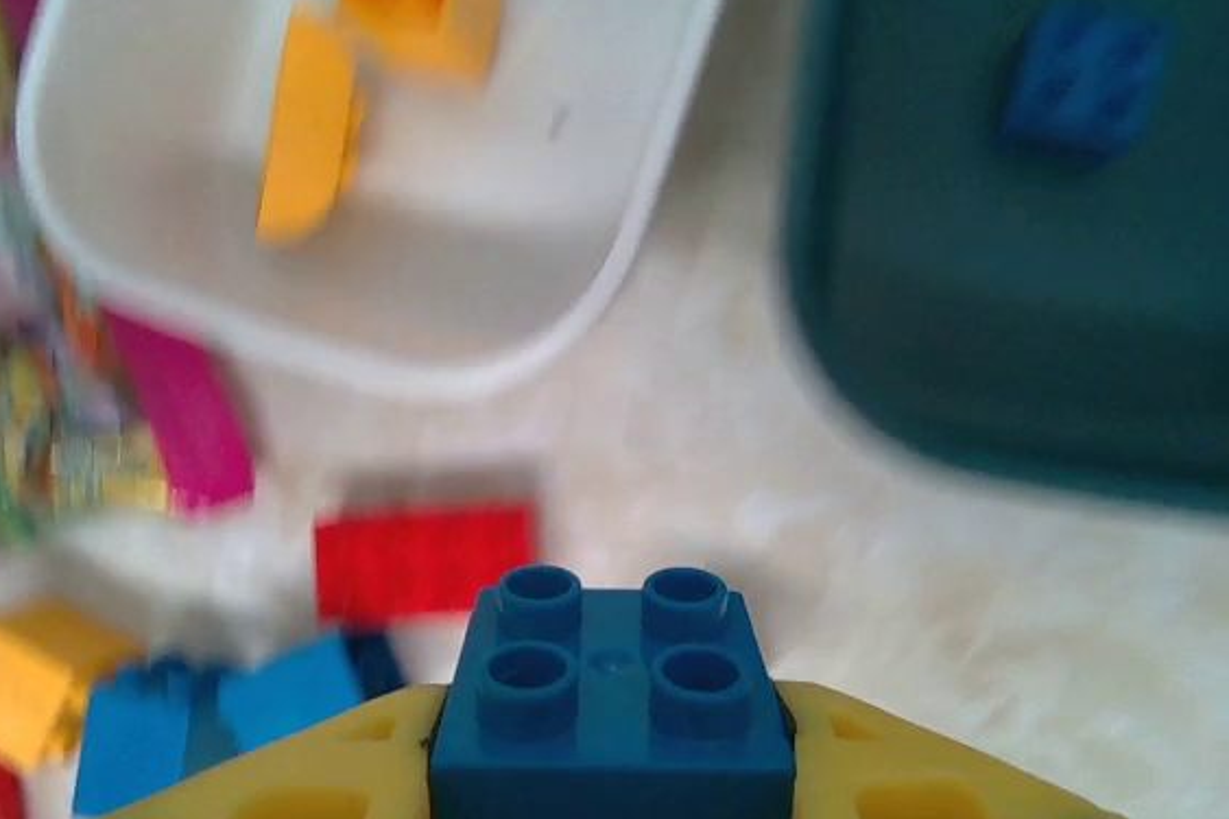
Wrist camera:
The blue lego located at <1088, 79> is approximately 35 mm in width.
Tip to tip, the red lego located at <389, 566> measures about 64 mm.
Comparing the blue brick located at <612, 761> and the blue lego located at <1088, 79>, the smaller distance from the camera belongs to the blue brick.
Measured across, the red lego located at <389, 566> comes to 29 mm.
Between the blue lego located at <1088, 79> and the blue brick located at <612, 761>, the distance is 228 mm.
